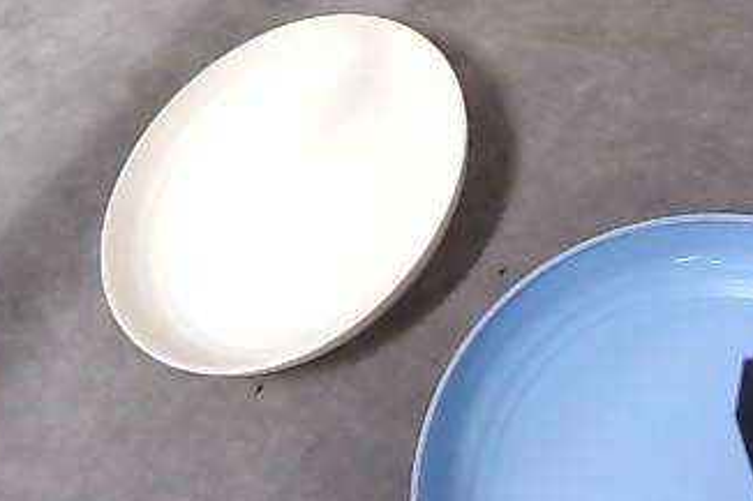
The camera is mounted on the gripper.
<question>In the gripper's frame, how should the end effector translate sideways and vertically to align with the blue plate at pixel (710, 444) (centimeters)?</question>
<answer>Right 12.2 cm; down 15.6 cm</answer>
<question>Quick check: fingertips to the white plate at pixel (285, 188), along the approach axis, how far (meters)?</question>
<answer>0.373 m</answer>
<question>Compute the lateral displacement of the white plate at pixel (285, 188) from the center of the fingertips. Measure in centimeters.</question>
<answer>Left 3.5 cm</answer>
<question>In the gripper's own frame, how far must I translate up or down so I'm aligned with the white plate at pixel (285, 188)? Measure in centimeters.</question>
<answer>Down 13.9 cm</answer>
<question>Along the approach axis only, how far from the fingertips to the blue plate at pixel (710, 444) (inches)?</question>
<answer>7.6 in</answer>
